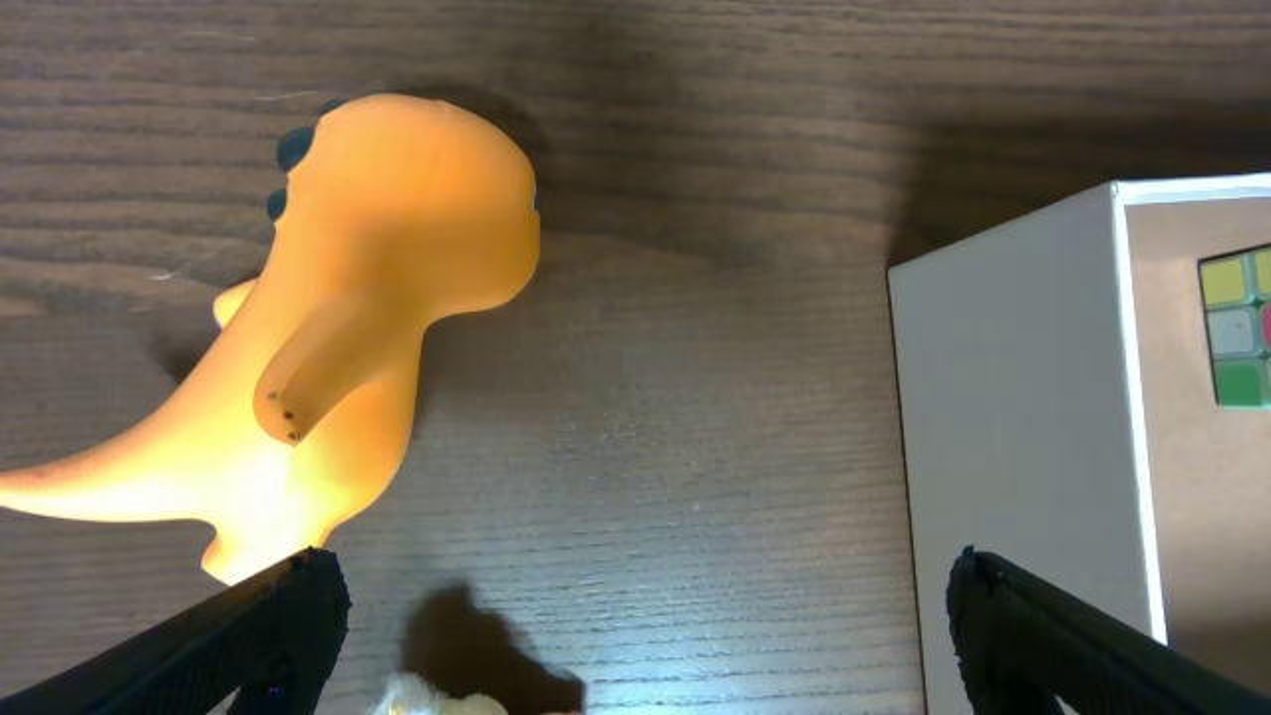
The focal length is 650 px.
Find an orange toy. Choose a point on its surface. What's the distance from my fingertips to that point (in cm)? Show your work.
Where the fingertips would meet: at (634, 586), depth ~ 9.5 cm
Orange toy: at (275, 459), depth ~ 15.5 cm
Forward = object depth - fingertip depth = 15.5 - 9.5 = 6.0 cm
Right of the fingertips ~ -8.7 cm
Down from the fingertips ~ -0.9 cm
Total distance = sqrt(forward**2 + right**2 + down**2) = sqrt(6.0**2 + (-8.7)**2 + (-0.9)**2) = 10.6 cm
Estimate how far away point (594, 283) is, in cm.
22.5
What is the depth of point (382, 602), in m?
0.212
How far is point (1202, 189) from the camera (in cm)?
14.1
